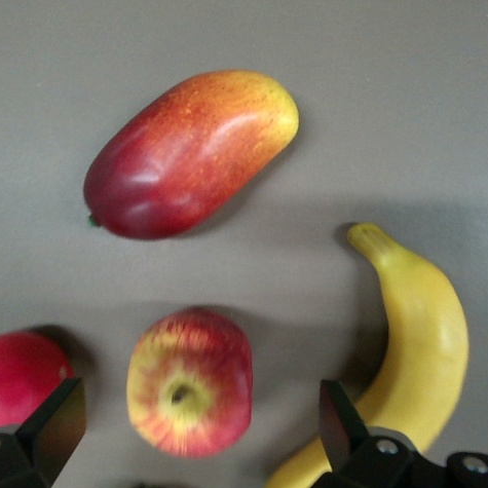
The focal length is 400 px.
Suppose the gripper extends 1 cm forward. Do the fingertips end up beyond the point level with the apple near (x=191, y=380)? no
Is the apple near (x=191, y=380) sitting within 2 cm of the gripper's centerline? yes
